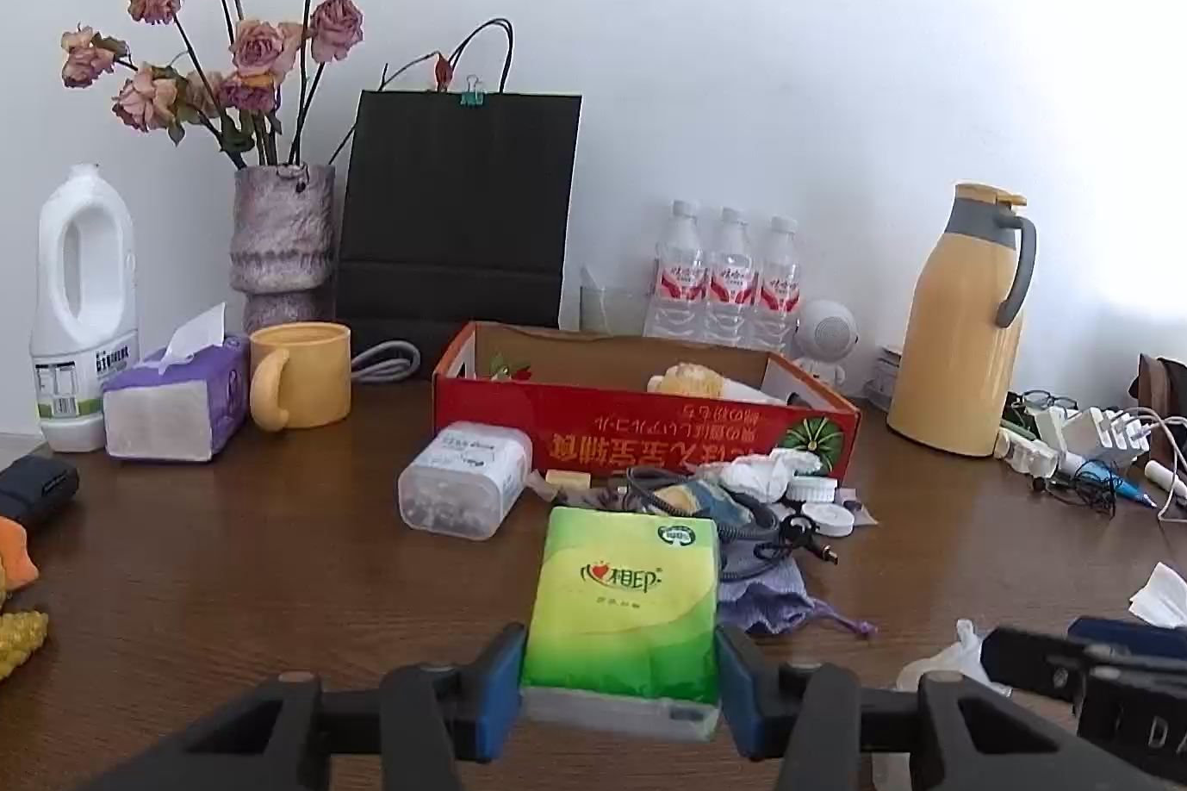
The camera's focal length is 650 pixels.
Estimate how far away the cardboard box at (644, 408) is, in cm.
49.7
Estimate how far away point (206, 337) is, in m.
0.41
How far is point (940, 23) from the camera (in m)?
0.67
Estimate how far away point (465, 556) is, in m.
0.36
